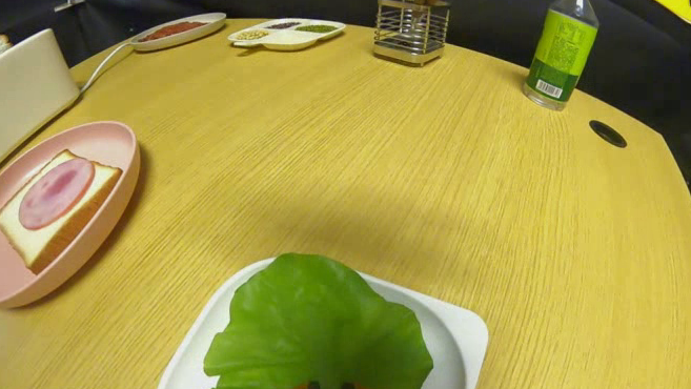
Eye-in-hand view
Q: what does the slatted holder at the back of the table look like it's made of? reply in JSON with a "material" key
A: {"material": "metal"}
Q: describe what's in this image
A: A wood-grain table holds a green leaf on a white dish, bread topped with a pink slice on a pink plate, a white appliance at the left edge, a green-labelled bottle, a metal rack-like holder and some dishes of food at the back.
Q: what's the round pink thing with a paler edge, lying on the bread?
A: a slice of ham or similar deli meat
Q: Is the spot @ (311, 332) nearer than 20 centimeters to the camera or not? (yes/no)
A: yes
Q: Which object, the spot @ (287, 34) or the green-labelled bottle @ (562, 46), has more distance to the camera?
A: spot @ (287, 34)
